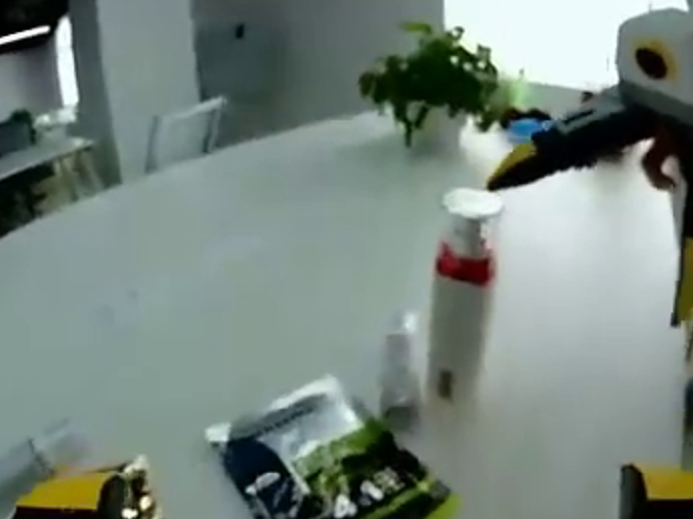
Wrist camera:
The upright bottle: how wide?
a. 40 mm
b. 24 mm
a

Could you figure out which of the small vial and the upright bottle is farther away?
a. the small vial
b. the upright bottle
a

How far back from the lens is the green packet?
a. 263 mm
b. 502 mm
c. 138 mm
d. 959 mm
a

